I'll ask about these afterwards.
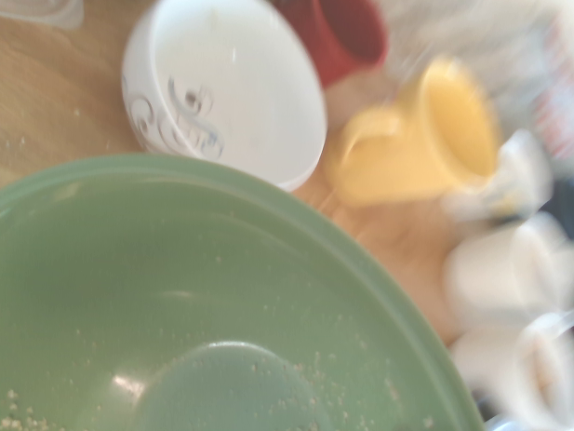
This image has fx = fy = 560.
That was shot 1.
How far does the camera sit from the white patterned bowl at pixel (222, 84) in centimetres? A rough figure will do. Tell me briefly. About 41 centimetres.
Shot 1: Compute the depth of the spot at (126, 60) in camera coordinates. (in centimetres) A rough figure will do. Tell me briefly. Around 31 centimetres.
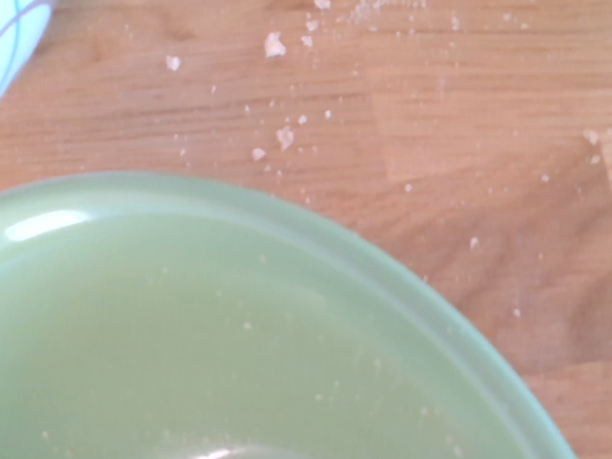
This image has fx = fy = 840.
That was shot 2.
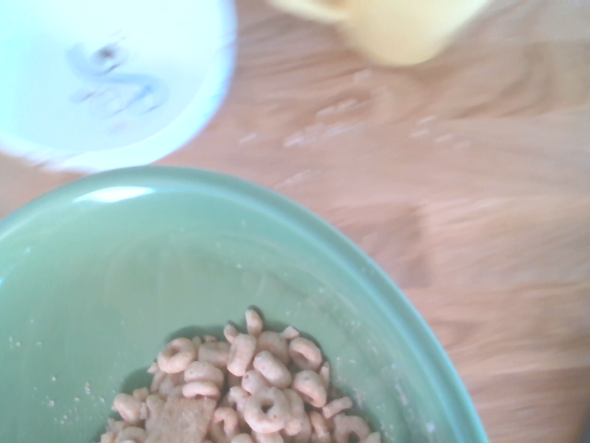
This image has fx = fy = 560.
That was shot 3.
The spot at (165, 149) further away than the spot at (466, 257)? no
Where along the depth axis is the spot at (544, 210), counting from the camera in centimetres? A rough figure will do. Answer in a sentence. It's 33 centimetres away.
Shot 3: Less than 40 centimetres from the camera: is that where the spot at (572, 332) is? yes
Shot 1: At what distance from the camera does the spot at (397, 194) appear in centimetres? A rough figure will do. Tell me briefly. 48 centimetres.
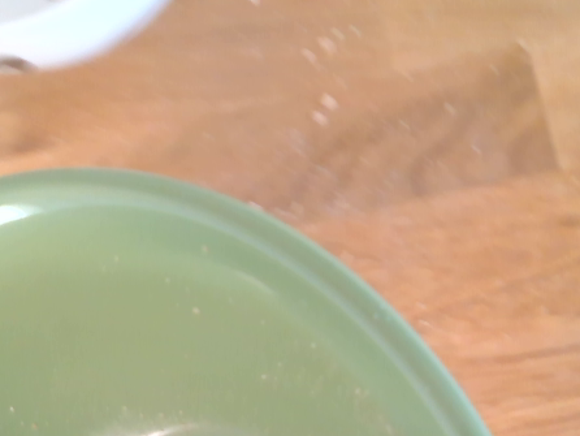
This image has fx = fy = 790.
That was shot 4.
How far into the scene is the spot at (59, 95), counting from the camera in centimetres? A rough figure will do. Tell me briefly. 31 centimetres or so.
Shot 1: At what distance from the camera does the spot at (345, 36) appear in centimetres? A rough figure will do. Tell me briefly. Approximately 51 centimetres.
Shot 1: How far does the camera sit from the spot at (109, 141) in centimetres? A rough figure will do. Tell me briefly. Approximately 34 centimetres.
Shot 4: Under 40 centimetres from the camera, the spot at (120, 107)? yes
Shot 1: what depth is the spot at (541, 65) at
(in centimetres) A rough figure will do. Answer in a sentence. It's roughly 75 centimetres from the lens.
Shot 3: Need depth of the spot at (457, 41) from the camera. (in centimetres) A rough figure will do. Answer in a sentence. Its depth is about 35 centimetres.
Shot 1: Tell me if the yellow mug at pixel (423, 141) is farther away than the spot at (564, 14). no
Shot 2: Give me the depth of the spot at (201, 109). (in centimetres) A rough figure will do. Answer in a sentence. Its depth is about 22 centimetres.
